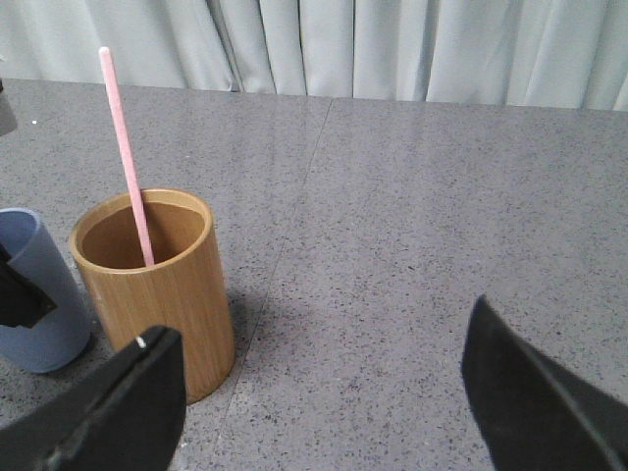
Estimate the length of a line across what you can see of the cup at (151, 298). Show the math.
Physical size ≈ 7.6 cm
Endpoints: (97, 308), (224, 286)
Size in pixels = √((224 - 97)² + (308 - 286)²) = 129 px
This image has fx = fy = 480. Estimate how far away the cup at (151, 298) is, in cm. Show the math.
Depth = focal length · physical size / size in pixels = 480 · 7.6 / 129 = 28.3 cm
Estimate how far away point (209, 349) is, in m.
0.322
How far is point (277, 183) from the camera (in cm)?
55.5
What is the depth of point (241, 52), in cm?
71.2
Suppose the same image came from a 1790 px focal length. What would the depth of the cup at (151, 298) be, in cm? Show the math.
Depth = focal length · physical size / size in pixels = 1790 · 7.6 / 129 = 105.5 cm
